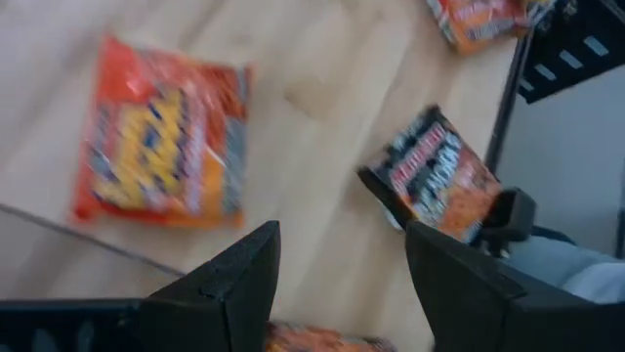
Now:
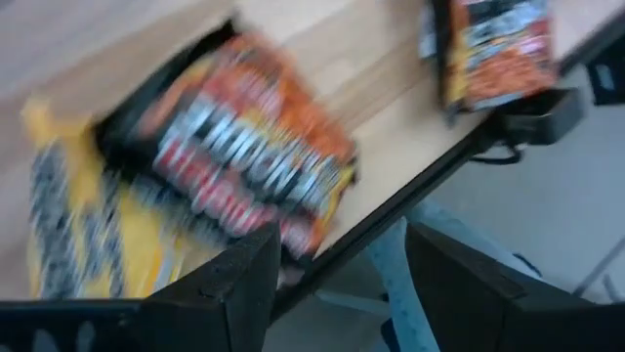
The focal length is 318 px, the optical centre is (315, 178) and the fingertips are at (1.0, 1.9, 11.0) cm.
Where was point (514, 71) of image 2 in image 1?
[466, 203]
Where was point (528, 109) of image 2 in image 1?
[493, 219]
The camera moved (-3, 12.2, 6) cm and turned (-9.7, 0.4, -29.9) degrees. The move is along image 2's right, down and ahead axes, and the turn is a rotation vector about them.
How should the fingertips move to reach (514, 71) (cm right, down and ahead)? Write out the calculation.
Match in image 1: (466, 203)
Lens distortion: small
Corrected for the turn = (466, 203) rotated by (9.7, -0.4, 29.9) degrees = (442, 221)
Shift in y = 221 - 71 = 150 px
Pixels from centre = 221 - 178 = 43 px
Depth = (focal length * move down - pixels from centre * move ahead) / shift = (318 * 12.2 - 43 * 6) / 150 = (3879.6 - 258) / 150 = 3621.6 / 150 = 24.1 cm
Right of the camera ~ 15.3 cm
Down from the camera ~ -8.2 cm
From the fingertips = (right, down, depth) - fingertips = (15.3, -8.2, 24.1) - (1.0, 1.9, 11.0) = (14.3, -10.1, 13.1) cm
Between the fingers? no
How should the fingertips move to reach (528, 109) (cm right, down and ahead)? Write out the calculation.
Match in image 1: (493, 219)
Lens distortion: small
Corrected for the turn = (493, 219) rotated by (9.7, -0.4, 29.9) degrees = (456, 247)
Shift in y = 247 - 109 = 138 px
Pixels from centre = 247 - 178 = 69 px
Depth = (focal length * move down - pixels from centre * move ahead) / shift = (318 * 12.2 - 69 * 6) / 138 = (3879.6 - 414) / 138 = 3465.6 / 138 = 25.1 cm
Right of the camera ~ 17.1 cm
Down from the camera ~ -5.6 cm
From the fingertips = (right, down, depth) - fingertips = (17.1, -5.6, 25.1) - (1.0, 1.9, 11.0) = (16.1, -7.5, 14.1) cm
Between the fingers? no
